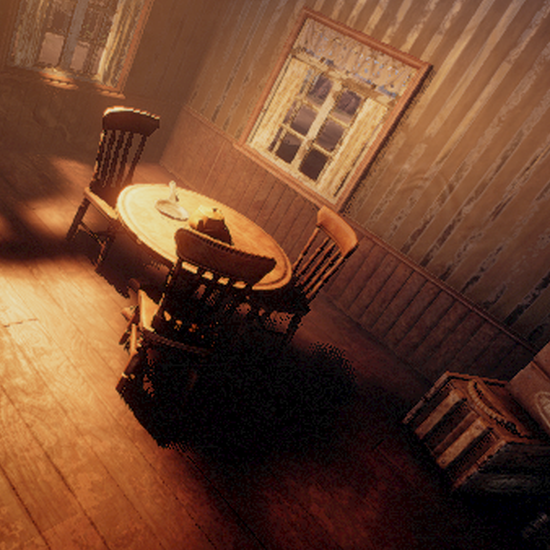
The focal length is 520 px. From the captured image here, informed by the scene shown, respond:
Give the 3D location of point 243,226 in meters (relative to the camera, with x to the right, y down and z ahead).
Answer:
(-0.29, -0.39, 4.27)

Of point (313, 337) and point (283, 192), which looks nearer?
point (313, 337)

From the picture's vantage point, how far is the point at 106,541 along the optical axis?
2.35 meters

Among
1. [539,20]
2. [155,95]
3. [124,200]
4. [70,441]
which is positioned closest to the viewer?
[70,441]

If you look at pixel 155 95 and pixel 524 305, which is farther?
pixel 155 95

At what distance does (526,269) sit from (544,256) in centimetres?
17

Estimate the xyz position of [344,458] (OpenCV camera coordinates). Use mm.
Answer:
(450, 1294, 3814)

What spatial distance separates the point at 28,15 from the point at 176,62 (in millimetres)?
2102

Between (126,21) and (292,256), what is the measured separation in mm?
3140

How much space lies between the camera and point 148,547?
8.03ft

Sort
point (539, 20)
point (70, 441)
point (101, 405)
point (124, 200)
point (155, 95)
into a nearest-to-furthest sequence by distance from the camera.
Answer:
point (70, 441) < point (101, 405) < point (124, 200) < point (539, 20) < point (155, 95)

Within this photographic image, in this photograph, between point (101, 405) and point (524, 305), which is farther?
point (524, 305)

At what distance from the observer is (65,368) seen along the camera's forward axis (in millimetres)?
3101

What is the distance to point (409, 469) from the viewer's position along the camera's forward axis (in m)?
4.07

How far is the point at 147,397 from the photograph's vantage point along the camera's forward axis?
3.27 m

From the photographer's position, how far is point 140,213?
3550 millimetres

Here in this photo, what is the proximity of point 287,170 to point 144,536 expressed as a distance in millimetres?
4432

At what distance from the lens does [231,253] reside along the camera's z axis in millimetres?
2765

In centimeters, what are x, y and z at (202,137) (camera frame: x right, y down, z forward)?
(-98, -177, 667)

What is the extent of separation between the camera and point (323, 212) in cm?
433

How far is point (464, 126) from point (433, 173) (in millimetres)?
474

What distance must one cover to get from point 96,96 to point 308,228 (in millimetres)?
2819

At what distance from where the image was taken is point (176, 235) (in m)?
2.72
